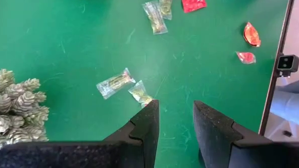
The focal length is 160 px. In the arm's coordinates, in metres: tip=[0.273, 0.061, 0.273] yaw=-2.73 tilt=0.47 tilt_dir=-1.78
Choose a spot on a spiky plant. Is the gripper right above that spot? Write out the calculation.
Spiky plant: pixel (14, 105)
Spot straight below the gripper: (133, 90)
Offset right in the image ≈ -0.172 m
Offset up in the image ≈ -0.013 m
Image right, in the arm's axes = (cos(yaw), sin(yaw)) = (cos(-2.73), sin(-2.73)) = (-0.916, -0.400)
Image up, in the arm's axes = (-sin(yaw), cos(yaw)) = (0.400, -0.916)
Move = offset right * image right + offset up * image up = -0.172 * (-0.916, -0.400) + (-0.013) * (0.400, -0.916) = (0.152, 0.081) m
New position = tip + move = (0.273, 0.061) + (0.152, 0.081) = (0.425, 0.142) m
Length of the move = sqrt(0.152^2 + 0.081^2) = 0.172 m
Lined up (within 0.02 m)? 0.172 >= 0.02, so no
